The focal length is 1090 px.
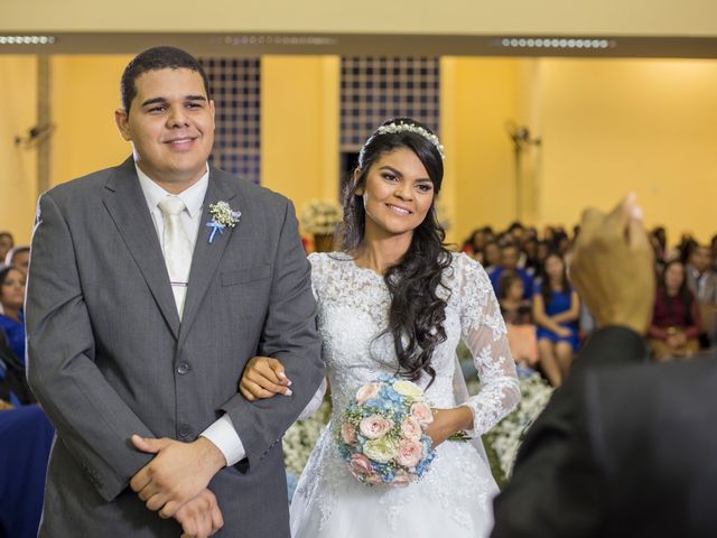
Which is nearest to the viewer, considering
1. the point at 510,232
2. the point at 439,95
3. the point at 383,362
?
the point at 383,362

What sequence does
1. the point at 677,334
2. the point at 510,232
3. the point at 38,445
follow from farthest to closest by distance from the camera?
the point at 510,232, the point at 677,334, the point at 38,445

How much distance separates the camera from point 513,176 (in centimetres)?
2197

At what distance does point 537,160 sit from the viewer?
63.0ft

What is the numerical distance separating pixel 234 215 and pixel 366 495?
110 centimetres

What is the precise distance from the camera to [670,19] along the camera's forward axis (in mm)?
11219

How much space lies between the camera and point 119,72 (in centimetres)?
2209

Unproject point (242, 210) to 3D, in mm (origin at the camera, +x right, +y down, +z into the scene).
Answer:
(-305, -155, 2867)

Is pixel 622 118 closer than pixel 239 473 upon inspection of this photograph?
No

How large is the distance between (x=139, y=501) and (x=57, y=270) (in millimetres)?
591

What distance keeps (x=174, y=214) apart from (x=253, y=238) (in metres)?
0.21

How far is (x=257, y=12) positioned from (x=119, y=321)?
28.9 ft

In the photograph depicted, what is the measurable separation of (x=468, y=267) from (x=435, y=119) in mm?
18210

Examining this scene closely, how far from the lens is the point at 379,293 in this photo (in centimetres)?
361

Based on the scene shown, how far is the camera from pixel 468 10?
11109 millimetres

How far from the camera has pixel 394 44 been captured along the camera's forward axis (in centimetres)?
1161

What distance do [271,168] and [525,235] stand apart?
7.95 m

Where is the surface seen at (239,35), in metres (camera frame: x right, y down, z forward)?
(-1.22, -2.39, 11.17)

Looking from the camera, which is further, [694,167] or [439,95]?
[439,95]

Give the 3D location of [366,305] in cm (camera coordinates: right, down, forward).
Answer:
(3, 12, 358)

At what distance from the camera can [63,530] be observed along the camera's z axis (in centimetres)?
265

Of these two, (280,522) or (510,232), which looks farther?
(510,232)

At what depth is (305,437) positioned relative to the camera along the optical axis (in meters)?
5.88
